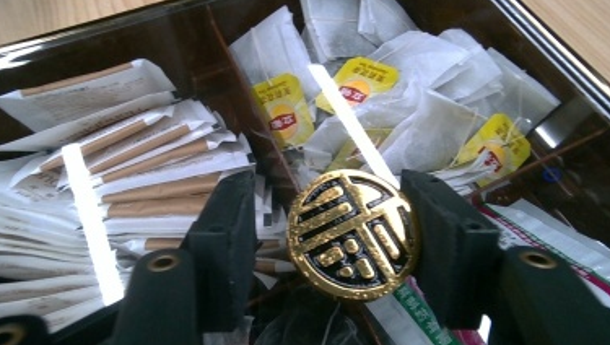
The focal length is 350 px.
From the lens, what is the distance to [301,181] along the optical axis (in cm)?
13.4

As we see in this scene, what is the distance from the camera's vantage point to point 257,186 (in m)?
0.143

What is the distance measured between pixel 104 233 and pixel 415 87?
12.6 centimetres

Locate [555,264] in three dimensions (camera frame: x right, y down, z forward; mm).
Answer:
(45, 16, 64)

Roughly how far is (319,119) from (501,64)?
87 mm

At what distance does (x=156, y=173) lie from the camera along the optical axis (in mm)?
140

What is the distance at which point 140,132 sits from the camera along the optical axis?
15.1cm

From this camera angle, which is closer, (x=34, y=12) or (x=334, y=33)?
(x=334, y=33)

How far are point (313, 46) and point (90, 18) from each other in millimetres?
162

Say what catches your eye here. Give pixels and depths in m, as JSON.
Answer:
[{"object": "raised gold emblem", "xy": [355, 231], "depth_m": 0.082}]

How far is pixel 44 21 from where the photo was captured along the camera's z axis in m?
0.224

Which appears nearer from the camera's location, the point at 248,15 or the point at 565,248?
the point at 565,248

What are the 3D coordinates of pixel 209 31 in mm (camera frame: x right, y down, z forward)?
(-45, -66, 165)

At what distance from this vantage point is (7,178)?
13.8 cm

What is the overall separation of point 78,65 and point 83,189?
2.15 inches

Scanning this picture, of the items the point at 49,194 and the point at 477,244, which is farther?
the point at 49,194

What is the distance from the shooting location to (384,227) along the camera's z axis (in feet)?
0.270

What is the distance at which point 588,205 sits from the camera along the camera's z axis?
16.1cm
